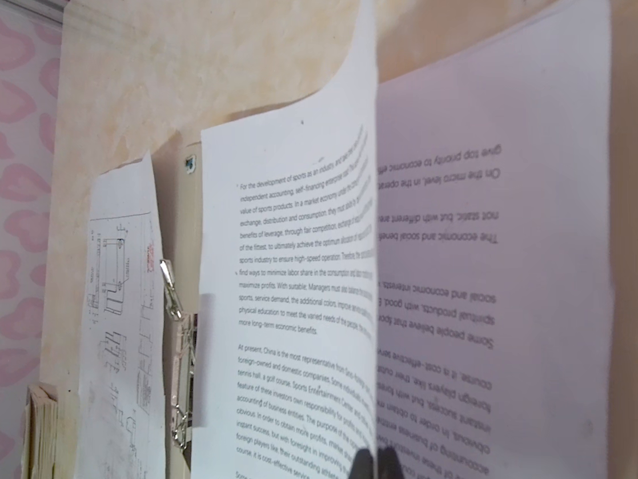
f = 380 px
Question: Of the spot at pixel (130, 35) and the spot at pixel (533, 51), which is a longer way from the camera?
Answer: spot at pixel (130, 35)

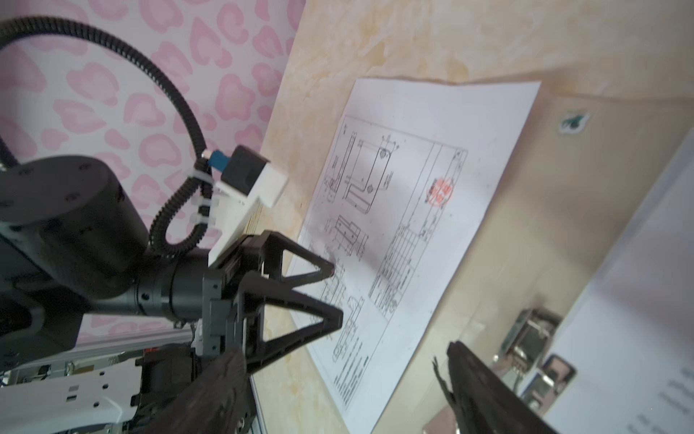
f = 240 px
Question: Of the spot at pixel (277, 139) and the spot at pixel (602, 417), which is a longer way from the camera?
Answer: spot at pixel (277, 139)

